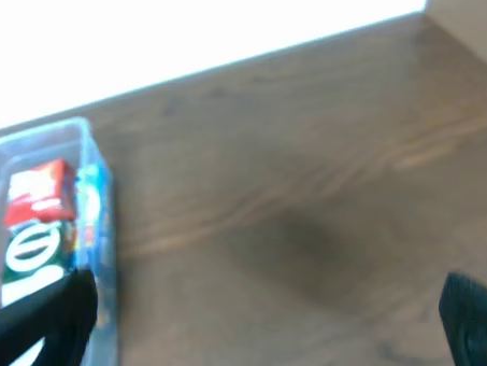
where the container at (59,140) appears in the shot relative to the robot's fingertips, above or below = above
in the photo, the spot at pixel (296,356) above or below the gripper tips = below
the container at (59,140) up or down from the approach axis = down
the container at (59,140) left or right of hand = left
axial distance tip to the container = 13.7in
